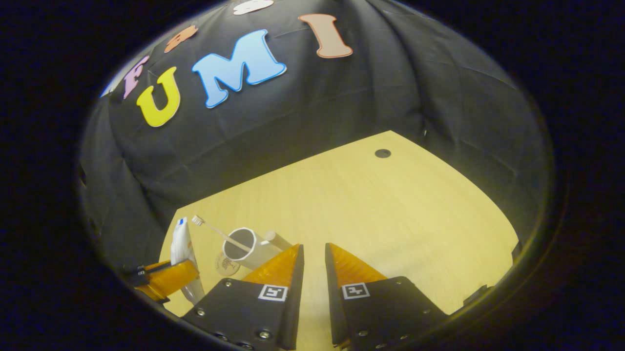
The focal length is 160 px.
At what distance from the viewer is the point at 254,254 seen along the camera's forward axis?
20.4cm

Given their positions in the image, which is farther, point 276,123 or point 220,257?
point 276,123

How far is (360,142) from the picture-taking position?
1.872 ft

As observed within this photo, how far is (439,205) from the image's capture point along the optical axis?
0.255 m

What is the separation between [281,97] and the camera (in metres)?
0.470

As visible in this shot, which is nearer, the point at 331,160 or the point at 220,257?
the point at 220,257

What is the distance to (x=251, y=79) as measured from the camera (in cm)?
40.9

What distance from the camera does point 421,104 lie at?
0.495m

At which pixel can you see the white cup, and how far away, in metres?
(240,253), 0.239 metres

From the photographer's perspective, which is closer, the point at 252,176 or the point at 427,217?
the point at 427,217

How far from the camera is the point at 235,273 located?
0.255 meters

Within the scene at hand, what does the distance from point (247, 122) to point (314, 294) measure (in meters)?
0.602

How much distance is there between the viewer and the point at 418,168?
0.366 m

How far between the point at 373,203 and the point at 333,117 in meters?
0.395

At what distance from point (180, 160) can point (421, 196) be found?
2.939ft

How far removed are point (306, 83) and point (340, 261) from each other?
57.2 centimetres

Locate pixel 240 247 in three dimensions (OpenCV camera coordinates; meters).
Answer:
(-0.133, 0.142, 0.237)

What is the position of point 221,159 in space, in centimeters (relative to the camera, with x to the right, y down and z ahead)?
(-37.7, -9.5, 56.1)
